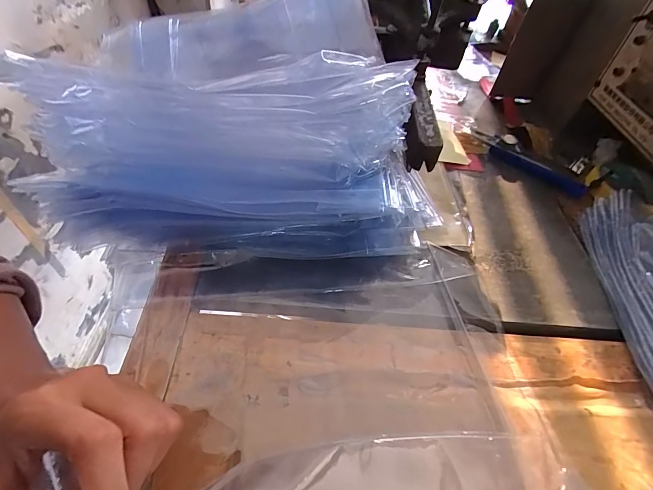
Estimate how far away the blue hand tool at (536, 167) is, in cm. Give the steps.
Edge pixels: (472, 134), (586, 191)
True size parallel to the image plane ≈ 16.7 cm
Size in pixels = √((586 - 472)² + (191 - 134)²) = 127 px
Focal length ≈ 340 px
Distance = focal length · true size / size in pixels = 340 · 16.7 / 127 = 44.7 cm
